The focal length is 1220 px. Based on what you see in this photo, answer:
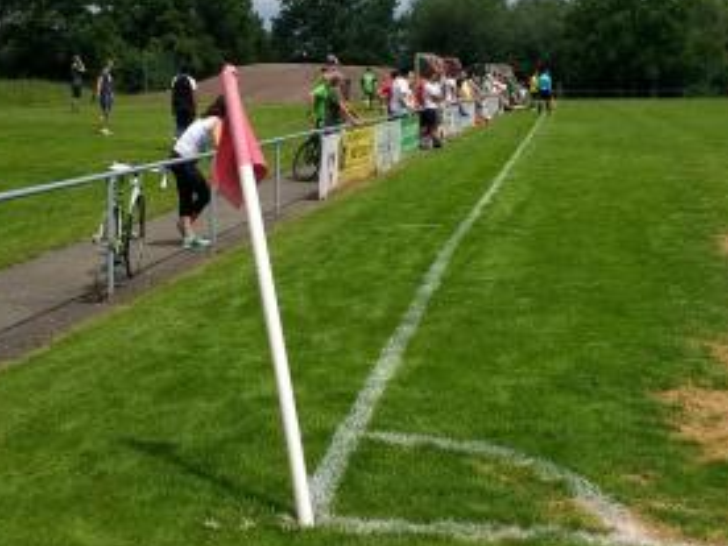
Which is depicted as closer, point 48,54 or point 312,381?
point 312,381

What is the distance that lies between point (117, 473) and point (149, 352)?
2.56 m

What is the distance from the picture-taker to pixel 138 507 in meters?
5.24

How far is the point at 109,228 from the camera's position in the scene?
35.0 feet

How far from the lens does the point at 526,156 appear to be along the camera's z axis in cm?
2501

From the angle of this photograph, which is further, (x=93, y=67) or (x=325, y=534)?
(x=93, y=67)

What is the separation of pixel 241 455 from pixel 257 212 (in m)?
1.25

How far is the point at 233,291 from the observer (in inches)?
409

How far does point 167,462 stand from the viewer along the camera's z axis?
582 cm

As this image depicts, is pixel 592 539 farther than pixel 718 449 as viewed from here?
No

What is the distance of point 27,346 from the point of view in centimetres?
879

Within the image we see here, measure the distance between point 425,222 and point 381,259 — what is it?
2.89m

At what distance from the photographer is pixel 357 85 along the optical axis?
65.0 metres

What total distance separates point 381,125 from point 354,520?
701 inches

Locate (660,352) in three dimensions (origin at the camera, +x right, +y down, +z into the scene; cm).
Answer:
(192, 51, 801)

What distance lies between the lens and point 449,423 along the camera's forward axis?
20.9 ft

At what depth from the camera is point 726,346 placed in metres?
8.24

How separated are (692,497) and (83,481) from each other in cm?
271

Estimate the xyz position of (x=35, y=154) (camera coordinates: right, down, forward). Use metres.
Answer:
(-6.80, -2.46, 25.05)

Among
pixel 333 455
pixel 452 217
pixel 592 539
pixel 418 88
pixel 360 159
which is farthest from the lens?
pixel 418 88

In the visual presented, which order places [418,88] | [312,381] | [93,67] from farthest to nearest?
1. [93,67]
2. [418,88]
3. [312,381]

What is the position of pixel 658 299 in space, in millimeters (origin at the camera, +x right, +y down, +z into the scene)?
(2338, 205, 9794)

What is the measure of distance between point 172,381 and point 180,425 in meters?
0.98
